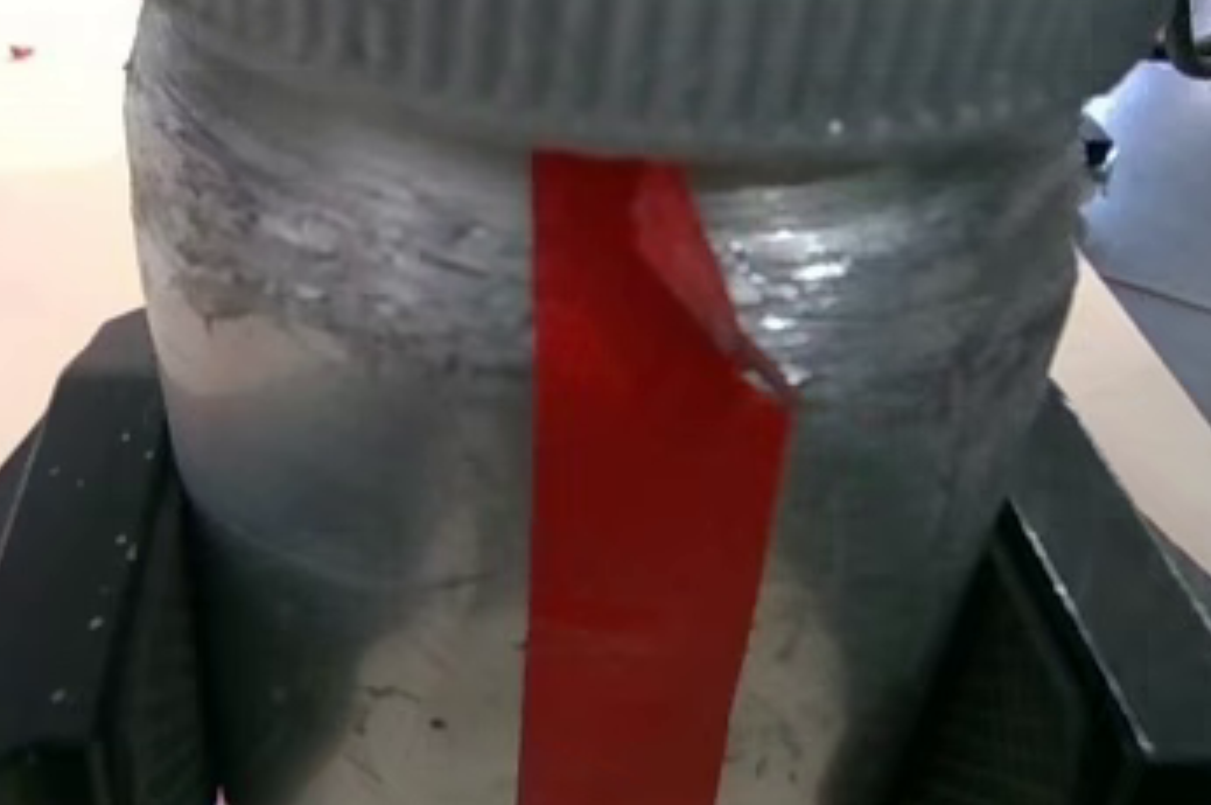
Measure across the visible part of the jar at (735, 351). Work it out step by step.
Physical size ≈ 4.0 cm
Endpoints: (159, 351), (1048, 351)
Size in pixels = 1048 - 159 = 889 px
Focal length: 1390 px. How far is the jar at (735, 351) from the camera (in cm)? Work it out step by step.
Depth = focal length × physical size / size in pixels = 1390 × 4.0 / 889 = 6.3 cm
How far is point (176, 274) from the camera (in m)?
0.062
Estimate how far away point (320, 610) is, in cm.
6.3
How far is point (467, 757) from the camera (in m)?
0.064
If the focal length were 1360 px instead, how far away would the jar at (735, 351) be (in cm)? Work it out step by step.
Depth = focal length × physical size / size in pixels = 1360 × 4.0 / 889 = 6.1 cm
